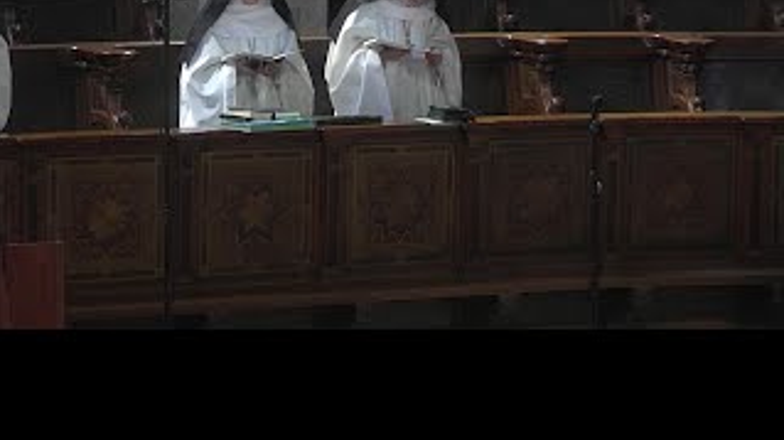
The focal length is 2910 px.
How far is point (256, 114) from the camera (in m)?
13.352
